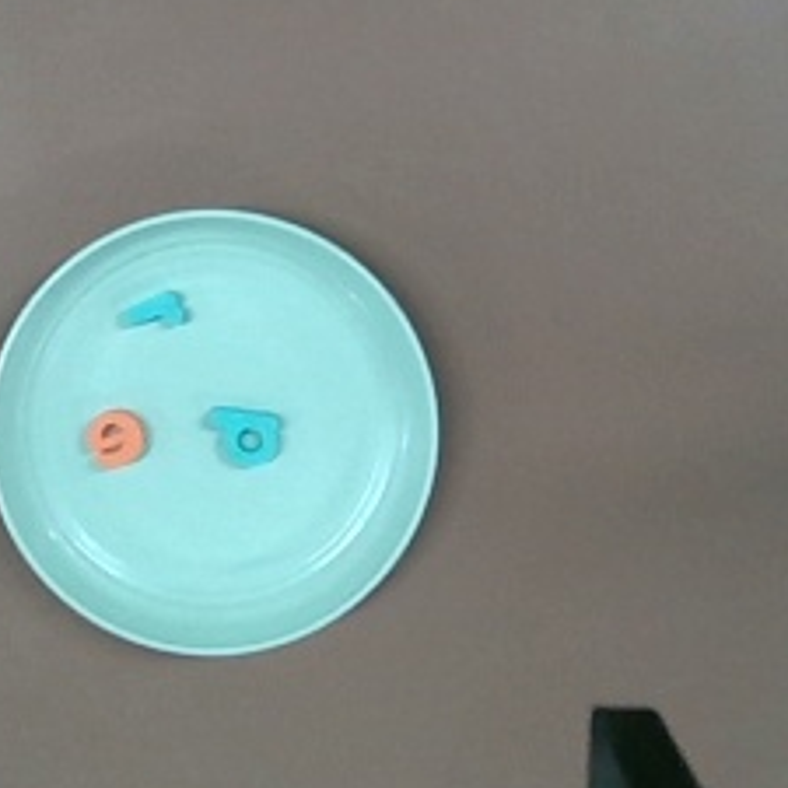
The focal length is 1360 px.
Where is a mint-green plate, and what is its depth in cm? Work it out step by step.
Pixel: (264, 516)
Opposite edges: (211, 211), (211, 653)
Span in pixels = 653 - 211 = 442 px
Real span: about 19.9 cm
Depth = focal length * real span / span in pixels = 1360 * 19.9 / 442 = 61.2 cm
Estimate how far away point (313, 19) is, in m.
0.614
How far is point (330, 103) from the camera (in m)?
0.616
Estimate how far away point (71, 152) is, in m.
0.614
